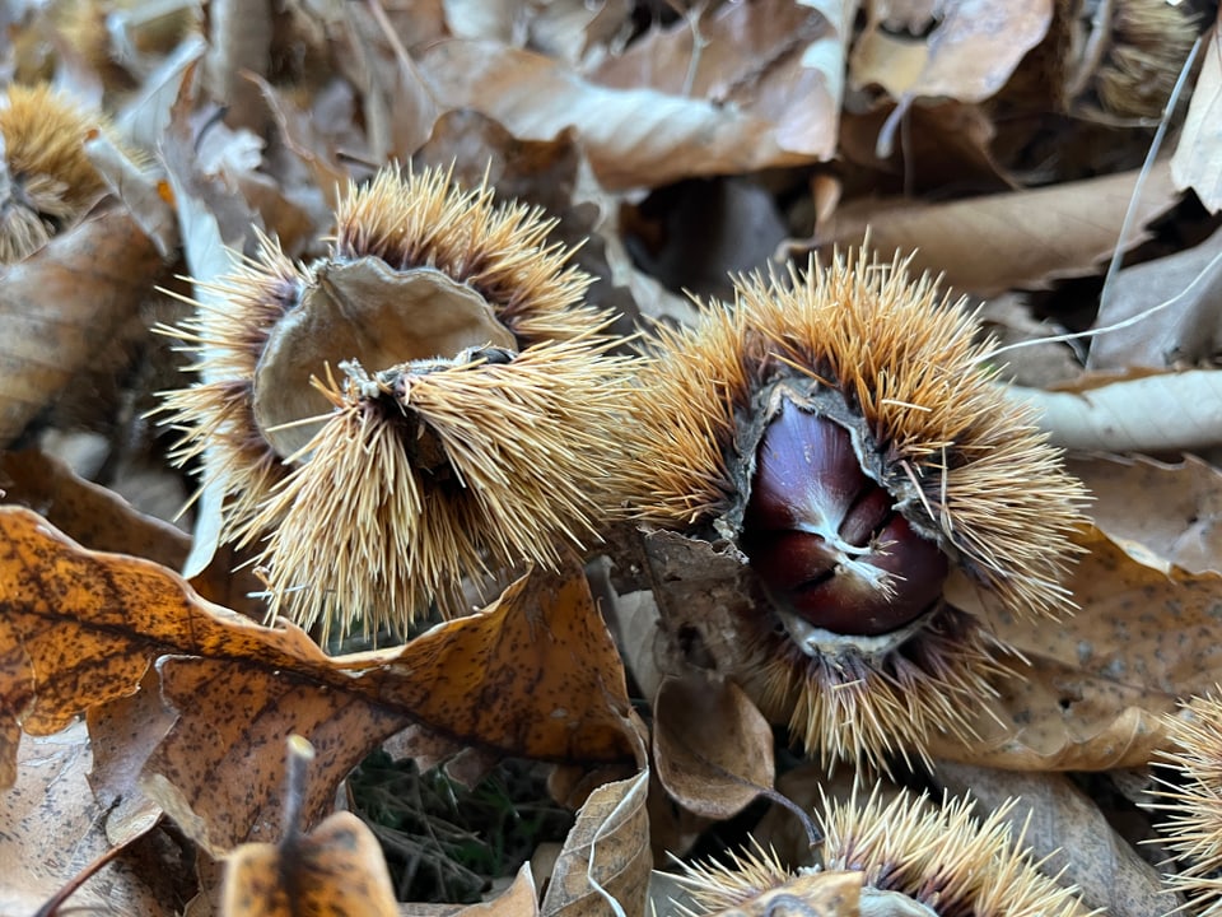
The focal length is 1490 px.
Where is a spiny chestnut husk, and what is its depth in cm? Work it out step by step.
Pixel: (849, 498)
Edges: (754, 277), (960, 735)
Size in pixels = sqrt((960 - 754)**2 + (735 - 277)**2) = 502 px
Physical size ~ 7.1 cm
Distance from the camera = focal length * physical size / size in pixels = 1490 * 7.1 / 502 = 21.1 cm
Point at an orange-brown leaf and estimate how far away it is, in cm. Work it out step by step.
Pixel: (523, 674)
Edges: (396, 666), (623, 682)
Size in pixels = sqrt((623 - 396)**2 + (682 - 666)**2) = 228 px
Physical size ~ 3.1 cm
Distance from the camera = focal length * physical size / size in pixels = 1490 * 3.1 / 228 = 20.3 cm
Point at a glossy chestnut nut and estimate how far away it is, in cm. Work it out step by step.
Pixel: (833, 534)
Edges: (764, 432), (899, 628)
Size in pixels = sqrt((899 - 764)**2 + (628 - 432)**2) = 238 px
Physical size ~ 3.3 cm
Distance from the camera = focal length * physical size / size in pixels = 1490 * 3.3 / 238 = 20.7 cm
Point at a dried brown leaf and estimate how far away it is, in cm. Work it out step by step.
Pixel: (611, 116)
Edges: (424, 70), (825, 154)
Size in pixels = sqrt((825 - 424)**2 + (154 - 70)**2) = 410 px
Physical size ~ 7.3 cm
Distance from the camera = focal length * physical size / size in pixels = 1490 * 7.3 / 410 = 26.5 cm
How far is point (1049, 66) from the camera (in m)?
0.261
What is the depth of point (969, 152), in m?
0.256
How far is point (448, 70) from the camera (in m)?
0.269
